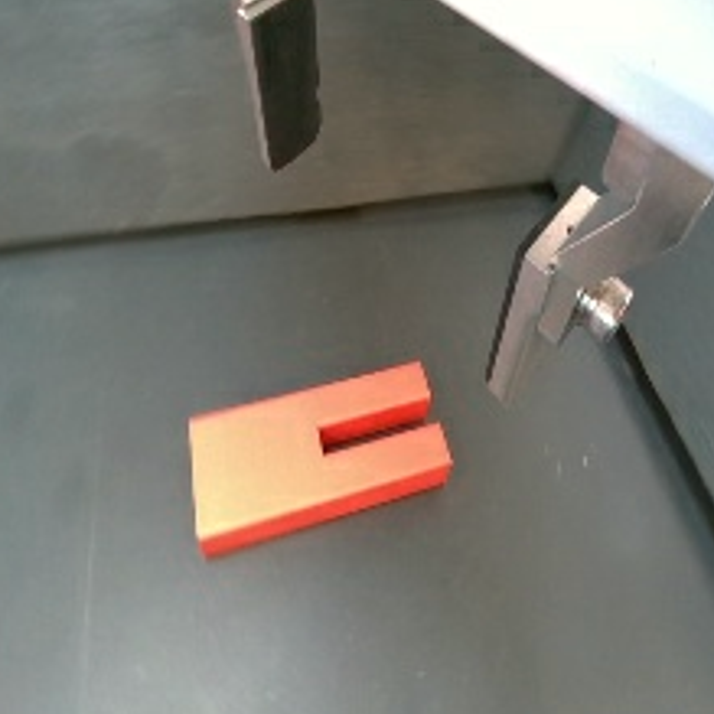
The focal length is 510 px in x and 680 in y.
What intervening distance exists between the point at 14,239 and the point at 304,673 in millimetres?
215

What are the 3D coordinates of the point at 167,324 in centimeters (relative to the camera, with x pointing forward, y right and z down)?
(24.8, -9.2, -1.2)

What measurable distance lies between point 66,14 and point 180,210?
8.5cm

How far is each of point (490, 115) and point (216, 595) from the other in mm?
233

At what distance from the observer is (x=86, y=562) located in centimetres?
19.6

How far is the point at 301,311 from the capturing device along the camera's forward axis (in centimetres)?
25.6

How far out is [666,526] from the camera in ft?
0.704

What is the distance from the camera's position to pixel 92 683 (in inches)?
6.99

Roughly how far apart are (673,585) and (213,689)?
180mm

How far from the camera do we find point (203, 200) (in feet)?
0.879

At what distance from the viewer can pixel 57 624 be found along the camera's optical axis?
0.608 feet

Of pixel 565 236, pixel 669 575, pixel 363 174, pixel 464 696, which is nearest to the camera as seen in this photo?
pixel 565 236

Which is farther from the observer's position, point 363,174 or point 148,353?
point 363,174

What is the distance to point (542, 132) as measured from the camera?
29.3cm

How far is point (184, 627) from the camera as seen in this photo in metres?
0.187

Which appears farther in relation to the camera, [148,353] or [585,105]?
[585,105]

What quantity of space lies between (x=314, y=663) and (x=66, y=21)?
0.810 ft

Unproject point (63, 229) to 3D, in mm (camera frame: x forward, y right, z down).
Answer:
(259, -150, -49)

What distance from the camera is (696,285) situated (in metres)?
0.233

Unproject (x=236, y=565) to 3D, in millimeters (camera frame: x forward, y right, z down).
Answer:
(198, -46, 60)

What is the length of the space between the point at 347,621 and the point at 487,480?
75 millimetres

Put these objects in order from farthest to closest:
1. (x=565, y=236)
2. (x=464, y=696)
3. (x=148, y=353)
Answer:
1. (x=148, y=353)
2. (x=464, y=696)
3. (x=565, y=236)

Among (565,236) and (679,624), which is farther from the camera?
(679,624)
